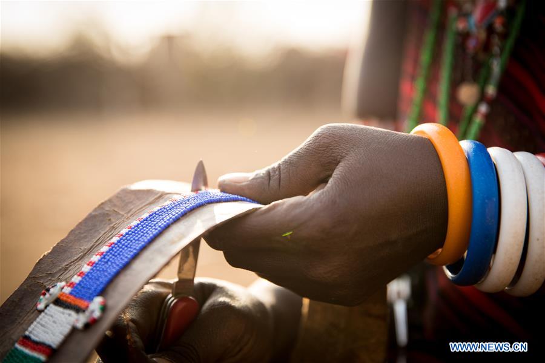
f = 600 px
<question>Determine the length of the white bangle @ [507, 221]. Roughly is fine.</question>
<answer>8 cm.</answer>
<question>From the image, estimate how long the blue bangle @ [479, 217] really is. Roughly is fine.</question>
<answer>8 cm.</answer>
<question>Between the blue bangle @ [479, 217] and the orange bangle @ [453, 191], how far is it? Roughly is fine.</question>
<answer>2 cm.</answer>
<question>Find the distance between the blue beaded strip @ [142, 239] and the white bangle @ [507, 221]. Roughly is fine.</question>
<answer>21 cm.</answer>
